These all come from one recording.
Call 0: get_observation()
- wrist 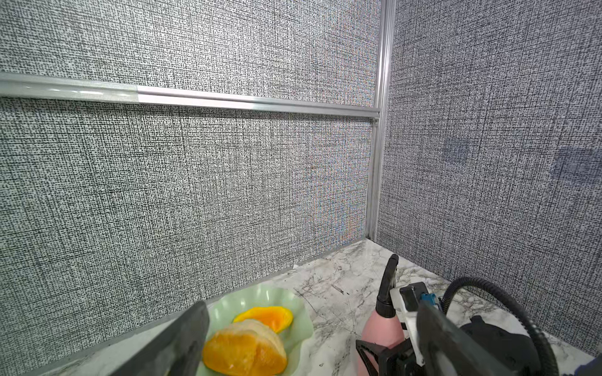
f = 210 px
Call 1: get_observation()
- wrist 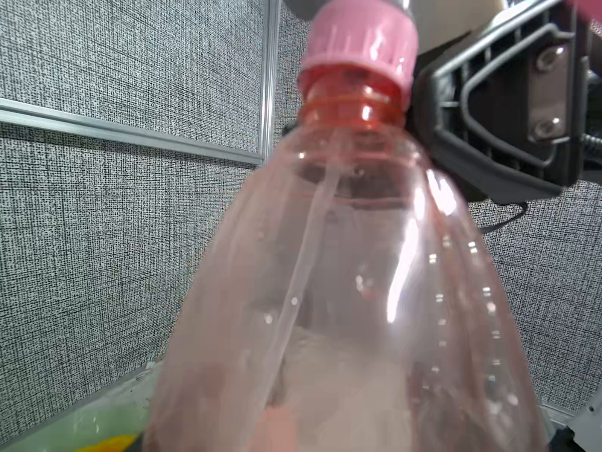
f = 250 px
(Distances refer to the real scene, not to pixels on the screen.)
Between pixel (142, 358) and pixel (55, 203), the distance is 353mm.
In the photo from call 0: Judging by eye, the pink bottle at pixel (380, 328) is 308mm from the camera.
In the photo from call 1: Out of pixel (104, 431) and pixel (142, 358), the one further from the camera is pixel (142, 358).
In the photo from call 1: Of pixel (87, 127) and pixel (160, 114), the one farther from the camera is pixel (160, 114).
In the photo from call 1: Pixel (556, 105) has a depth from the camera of 79mm.
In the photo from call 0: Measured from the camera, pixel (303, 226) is 712mm away.
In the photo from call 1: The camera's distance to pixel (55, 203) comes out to 415mm.
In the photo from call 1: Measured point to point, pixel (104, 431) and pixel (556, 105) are 560mm apart.
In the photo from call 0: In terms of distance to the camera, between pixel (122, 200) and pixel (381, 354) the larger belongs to pixel (122, 200).
